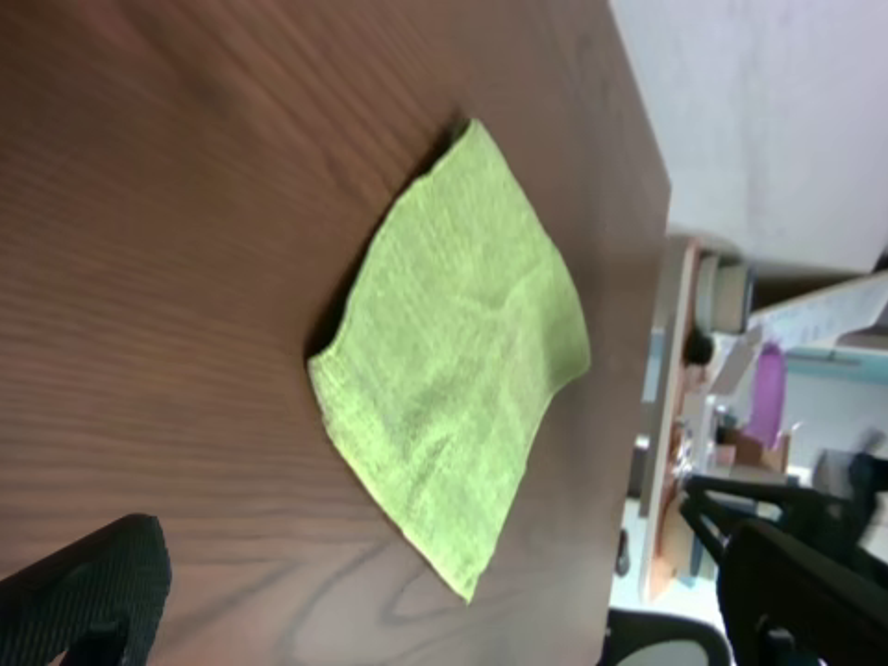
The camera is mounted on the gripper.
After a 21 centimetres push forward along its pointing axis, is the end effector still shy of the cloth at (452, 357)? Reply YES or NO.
YES
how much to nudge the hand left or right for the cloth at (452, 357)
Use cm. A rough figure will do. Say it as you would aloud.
Right: one centimetre
